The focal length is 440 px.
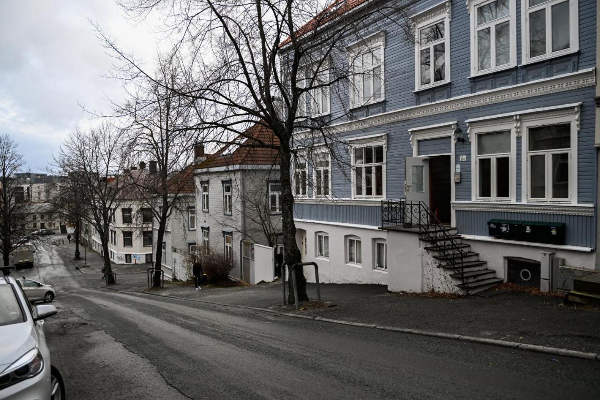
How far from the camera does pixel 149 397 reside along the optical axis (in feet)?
18.0

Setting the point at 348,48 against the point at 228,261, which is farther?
the point at 228,261

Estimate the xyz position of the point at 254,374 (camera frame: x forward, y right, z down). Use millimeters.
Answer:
(6121, -631, 2413)

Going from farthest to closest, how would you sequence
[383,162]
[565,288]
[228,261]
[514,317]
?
[228,261] > [383,162] > [565,288] > [514,317]

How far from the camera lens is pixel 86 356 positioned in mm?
7680

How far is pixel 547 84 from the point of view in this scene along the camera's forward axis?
10695 mm

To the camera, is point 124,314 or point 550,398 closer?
point 550,398

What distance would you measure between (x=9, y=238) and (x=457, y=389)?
142 ft

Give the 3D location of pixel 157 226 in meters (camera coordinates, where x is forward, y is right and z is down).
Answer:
(46.28, -14.85, 2.74)

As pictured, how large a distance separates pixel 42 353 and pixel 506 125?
11.4 m

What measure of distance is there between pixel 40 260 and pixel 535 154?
73883 mm

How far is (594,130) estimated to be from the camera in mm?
9969

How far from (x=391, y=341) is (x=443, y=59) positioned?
30.7ft

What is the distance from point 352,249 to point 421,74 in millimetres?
7235

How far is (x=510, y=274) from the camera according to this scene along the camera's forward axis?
11906 millimetres

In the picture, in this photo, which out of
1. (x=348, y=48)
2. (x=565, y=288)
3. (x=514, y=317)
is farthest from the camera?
(x=348, y=48)

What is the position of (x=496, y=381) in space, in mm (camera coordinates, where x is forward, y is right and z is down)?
(5480, 2424, 2236)

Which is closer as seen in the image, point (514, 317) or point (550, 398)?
point (550, 398)

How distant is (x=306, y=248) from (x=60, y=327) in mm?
11405

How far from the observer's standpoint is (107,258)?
127ft

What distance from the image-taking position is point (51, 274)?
5456 centimetres

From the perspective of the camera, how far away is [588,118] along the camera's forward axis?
1005cm

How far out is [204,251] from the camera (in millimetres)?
27781
